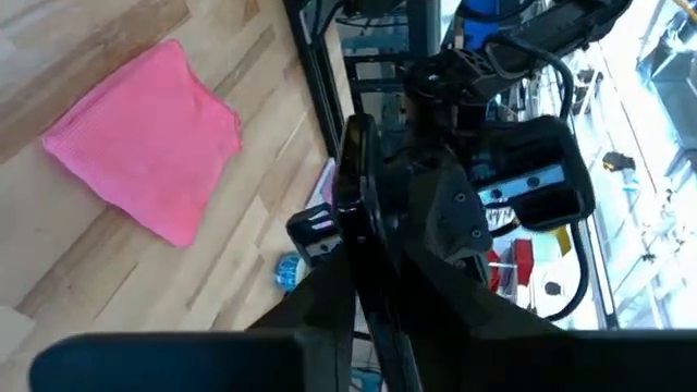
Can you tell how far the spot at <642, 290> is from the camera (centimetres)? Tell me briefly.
Looking through the camera, the spot at <642, 290> is about 325.8 cm away.

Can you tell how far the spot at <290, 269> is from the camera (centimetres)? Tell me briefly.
Looking through the camera, the spot at <290, 269> is about 54.8 cm away.

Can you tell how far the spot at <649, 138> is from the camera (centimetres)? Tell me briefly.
Looking through the camera, the spot at <649, 138> is about 348.0 cm away.

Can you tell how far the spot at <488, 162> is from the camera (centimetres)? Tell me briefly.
Looking through the camera, the spot at <488, 162> is about 20.3 cm away.

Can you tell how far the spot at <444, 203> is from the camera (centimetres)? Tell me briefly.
Looking through the camera, the spot at <444, 203> is about 20.0 cm away.

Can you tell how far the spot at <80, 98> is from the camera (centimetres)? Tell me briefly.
Looking through the camera, the spot at <80, 98> is about 25.9 cm away.

